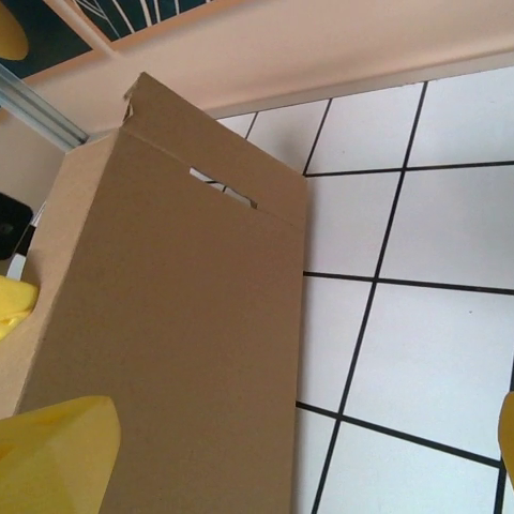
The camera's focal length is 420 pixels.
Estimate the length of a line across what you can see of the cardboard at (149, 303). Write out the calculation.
True size ≈ 18.0 cm
Endpoints: (28, 257), (297, 360)
Size in the image = sqrt((297 - 28)^2 + (360 - 257)^2) = 288 px
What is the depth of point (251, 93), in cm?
52.3
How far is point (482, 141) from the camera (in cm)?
32.2
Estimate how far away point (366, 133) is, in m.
0.388
